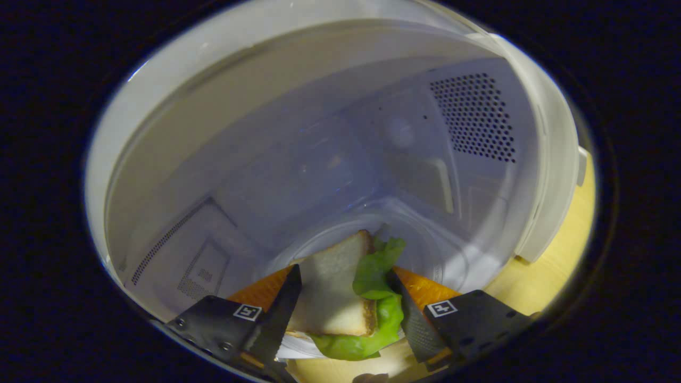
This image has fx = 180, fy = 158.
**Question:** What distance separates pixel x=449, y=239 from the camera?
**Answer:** Roughly 152 millimeters from the viewpoint.

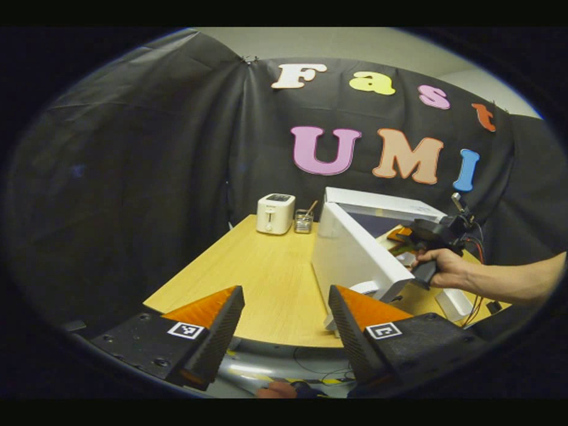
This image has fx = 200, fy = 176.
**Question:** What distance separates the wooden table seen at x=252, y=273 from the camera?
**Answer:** Roughly 547 millimeters from the viewpoint.

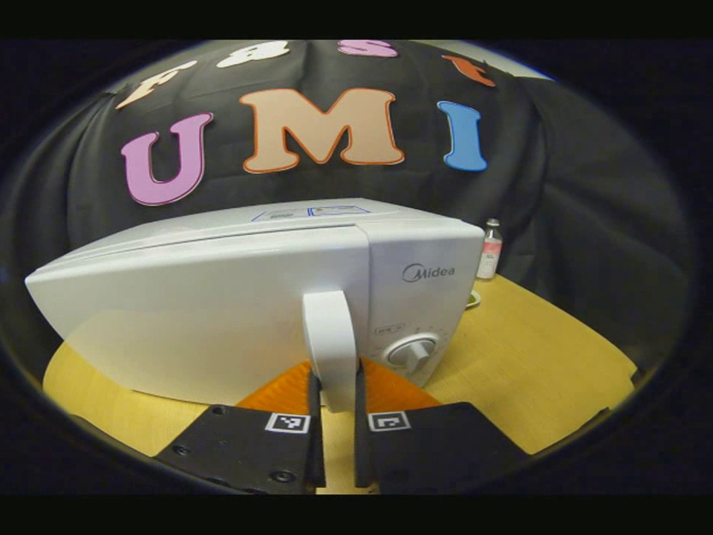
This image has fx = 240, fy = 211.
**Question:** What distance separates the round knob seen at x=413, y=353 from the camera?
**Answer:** Roughly 149 millimeters from the viewpoint.

